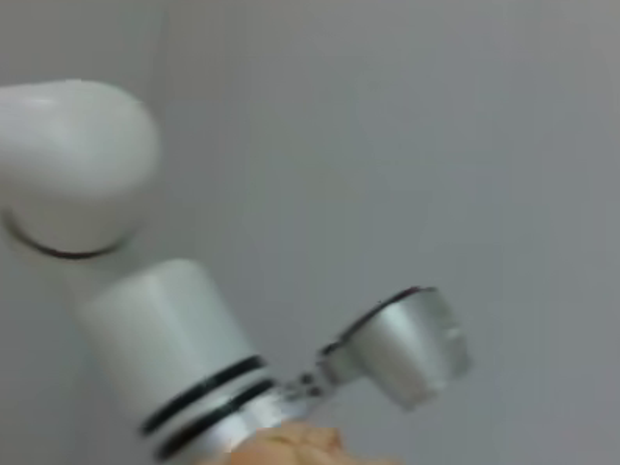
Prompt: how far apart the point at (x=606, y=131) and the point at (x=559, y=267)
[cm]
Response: 10.0

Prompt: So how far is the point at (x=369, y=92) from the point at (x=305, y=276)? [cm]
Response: 18.4

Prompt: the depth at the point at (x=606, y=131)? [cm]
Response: 64.9

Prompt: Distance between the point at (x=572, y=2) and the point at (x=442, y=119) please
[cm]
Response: 14.5

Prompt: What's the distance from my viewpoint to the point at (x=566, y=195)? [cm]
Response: 66.7

